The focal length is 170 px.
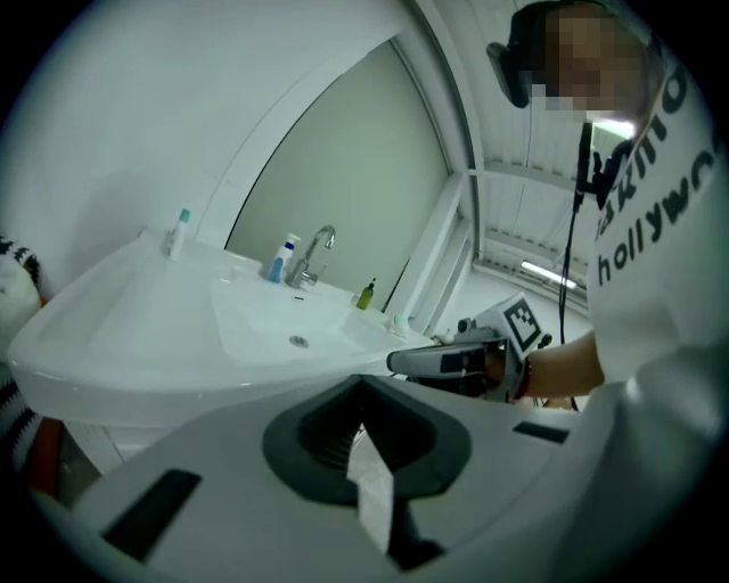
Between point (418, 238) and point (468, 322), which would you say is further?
point (418, 238)

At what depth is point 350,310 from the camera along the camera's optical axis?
0.796 meters

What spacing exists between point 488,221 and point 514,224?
20.26 inches

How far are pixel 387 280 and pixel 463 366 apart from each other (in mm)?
1526

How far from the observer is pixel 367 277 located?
4.553ft

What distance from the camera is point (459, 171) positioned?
1718mm

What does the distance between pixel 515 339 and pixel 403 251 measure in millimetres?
1608

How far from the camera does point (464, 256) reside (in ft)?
11.292

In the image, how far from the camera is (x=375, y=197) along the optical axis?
1.077 meters

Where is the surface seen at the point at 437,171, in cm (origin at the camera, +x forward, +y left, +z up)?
(156.0, -80.7, 131.6)

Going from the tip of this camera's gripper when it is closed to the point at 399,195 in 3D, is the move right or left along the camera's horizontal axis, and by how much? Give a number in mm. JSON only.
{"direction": "right", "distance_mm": 275}

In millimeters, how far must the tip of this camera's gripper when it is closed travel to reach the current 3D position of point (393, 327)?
618

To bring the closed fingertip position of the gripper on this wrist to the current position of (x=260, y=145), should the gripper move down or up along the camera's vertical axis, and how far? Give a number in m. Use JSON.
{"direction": "up", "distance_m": 0.508}

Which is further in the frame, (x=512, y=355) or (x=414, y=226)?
(x=414, y=226)

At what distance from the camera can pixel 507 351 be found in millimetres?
147

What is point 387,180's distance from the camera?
109.0 centimetres

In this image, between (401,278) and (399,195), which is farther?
(401,278)

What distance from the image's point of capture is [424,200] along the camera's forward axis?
1.574 metres

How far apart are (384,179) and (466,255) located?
317.5cm

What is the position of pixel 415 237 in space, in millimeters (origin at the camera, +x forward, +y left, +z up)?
(1729, -544, 579)

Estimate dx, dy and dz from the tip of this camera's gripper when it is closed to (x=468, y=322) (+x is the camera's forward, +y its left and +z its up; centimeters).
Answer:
(11.2, -14.2, 0.9)

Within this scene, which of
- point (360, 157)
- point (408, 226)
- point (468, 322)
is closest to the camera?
point (468, 322)

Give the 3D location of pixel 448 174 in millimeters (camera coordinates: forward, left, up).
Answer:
(1775, -1053, 1466)

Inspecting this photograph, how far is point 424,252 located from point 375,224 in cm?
83.8

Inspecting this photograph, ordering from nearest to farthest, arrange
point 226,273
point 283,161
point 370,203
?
point 226,273, point 283,161, point 370,203

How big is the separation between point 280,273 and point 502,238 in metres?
4.124

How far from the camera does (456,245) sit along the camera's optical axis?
2661mm
